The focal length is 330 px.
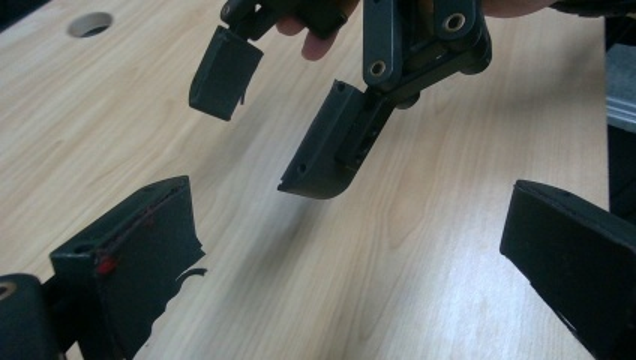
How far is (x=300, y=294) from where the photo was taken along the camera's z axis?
0.197 m

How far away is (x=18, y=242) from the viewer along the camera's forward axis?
22.4 cm

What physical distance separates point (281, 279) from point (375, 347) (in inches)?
2.63

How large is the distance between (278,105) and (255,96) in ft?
0.080

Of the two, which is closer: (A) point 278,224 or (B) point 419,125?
(A) point 278,224

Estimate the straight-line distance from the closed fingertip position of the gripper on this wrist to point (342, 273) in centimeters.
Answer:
10.3

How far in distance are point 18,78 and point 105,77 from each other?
0.291ft

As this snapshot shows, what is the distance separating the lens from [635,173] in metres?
0.261

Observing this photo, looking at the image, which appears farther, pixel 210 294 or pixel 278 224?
pixel 278 224

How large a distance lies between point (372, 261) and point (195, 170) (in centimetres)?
14.8

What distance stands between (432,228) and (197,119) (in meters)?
0.209

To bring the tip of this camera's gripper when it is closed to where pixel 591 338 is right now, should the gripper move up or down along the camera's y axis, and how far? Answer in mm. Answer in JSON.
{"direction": "down", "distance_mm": 25}

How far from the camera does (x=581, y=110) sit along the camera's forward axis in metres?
0.267

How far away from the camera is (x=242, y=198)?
235mm

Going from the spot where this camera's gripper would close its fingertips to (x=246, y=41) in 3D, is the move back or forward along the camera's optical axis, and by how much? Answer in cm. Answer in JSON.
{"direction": "forward", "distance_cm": 4.8}

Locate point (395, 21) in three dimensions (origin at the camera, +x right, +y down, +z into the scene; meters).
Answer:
(0.023, -0.047, 0.097)

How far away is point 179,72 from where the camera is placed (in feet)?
1.031

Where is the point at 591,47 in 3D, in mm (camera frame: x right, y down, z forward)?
(261, -127, 308)

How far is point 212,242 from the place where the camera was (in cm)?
21.8

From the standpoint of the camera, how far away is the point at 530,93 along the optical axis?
27.9 centimetres

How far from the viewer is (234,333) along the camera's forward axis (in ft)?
0.612

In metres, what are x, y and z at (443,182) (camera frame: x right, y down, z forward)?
(0.091, 0.001, 0.236)

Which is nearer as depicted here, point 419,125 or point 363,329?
point 363,329

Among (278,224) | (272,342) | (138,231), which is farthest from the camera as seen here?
(278,224)

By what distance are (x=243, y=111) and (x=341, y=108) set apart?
0.661ft

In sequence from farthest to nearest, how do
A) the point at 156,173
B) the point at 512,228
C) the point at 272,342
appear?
the point at 156,173 → the point at 272,342 → the point at 512,228

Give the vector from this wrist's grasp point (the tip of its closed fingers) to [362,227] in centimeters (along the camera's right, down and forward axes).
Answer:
(2.0, 2.4, 10.6)
